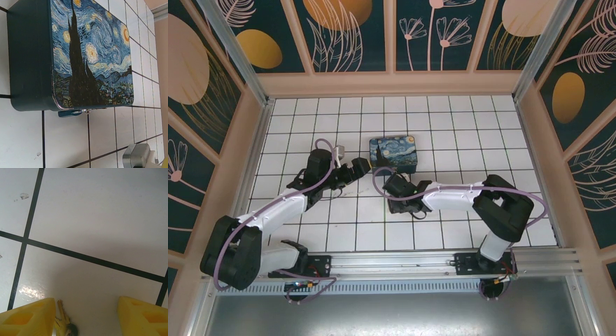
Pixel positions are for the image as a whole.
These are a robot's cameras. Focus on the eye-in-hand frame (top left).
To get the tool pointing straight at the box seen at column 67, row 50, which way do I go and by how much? Left: 0.9 cm and up: 4.6 cm.
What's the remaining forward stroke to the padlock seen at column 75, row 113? ~13.5 cm.
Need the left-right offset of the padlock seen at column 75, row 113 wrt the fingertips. Left: 0.2 cm.
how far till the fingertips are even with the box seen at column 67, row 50 ~9.4 cm.
